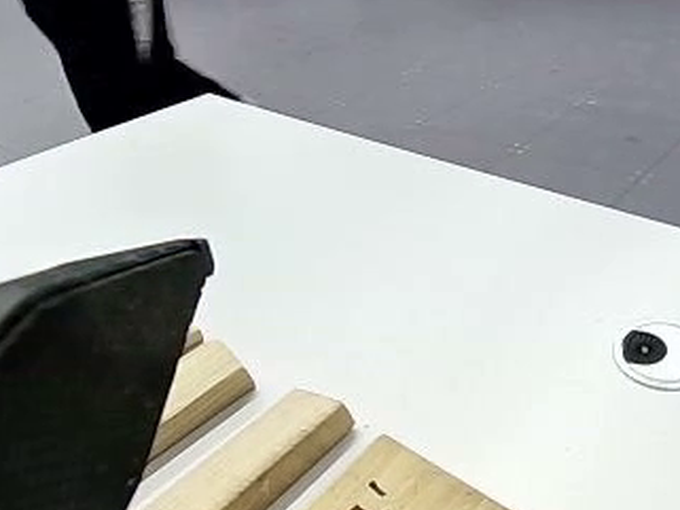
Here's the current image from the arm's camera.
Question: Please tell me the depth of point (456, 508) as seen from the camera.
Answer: It's roughly 27.7 centimeters from the lens.

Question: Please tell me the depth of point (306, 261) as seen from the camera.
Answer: It's roughly 52.0 centimeters from the lens.

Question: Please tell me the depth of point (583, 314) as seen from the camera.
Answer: It's roughly 39.5 centimeters from the lens.

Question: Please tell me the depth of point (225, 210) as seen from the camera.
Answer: It's roughly 62.1 centimeters from the lens.

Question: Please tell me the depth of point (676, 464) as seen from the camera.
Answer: It's roughly 29.2 centimeters from the lens.

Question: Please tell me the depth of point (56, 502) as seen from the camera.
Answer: It's roughly 7.3 centimeters from the lens.

